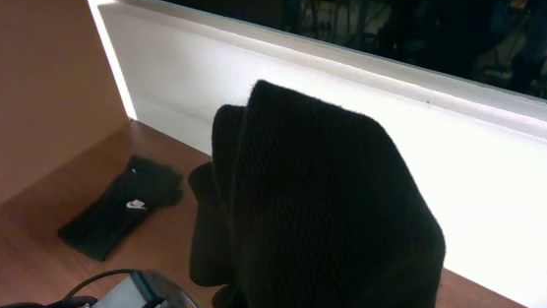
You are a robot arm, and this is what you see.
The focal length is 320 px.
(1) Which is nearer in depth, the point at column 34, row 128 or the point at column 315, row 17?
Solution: the point at column 315, row 17
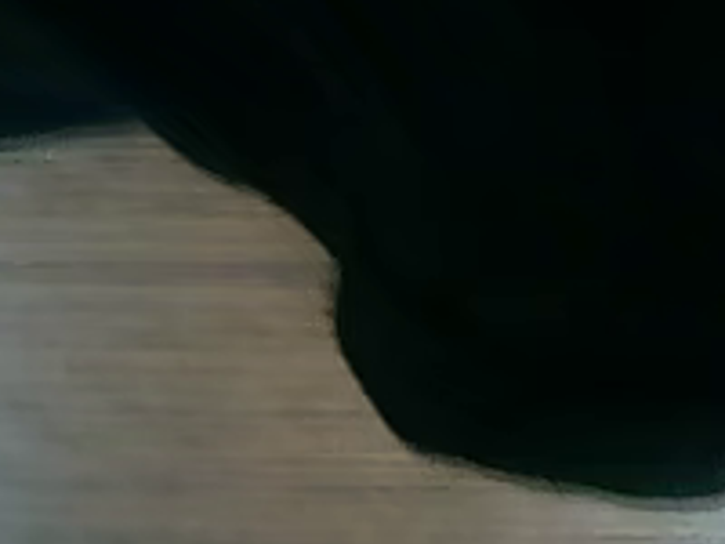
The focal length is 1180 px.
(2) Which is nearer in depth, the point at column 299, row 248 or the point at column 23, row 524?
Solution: the point at column 299, row 248
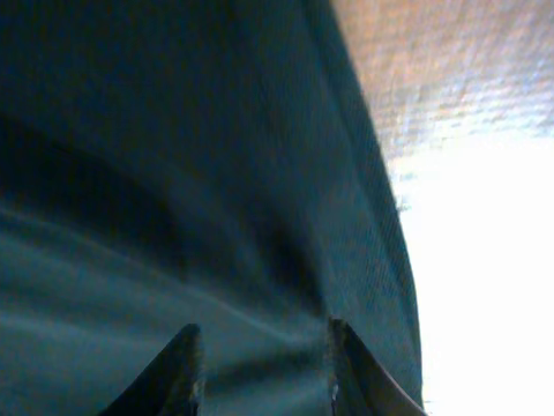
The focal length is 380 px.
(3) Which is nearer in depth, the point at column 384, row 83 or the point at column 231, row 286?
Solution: the point at column 384, row 83
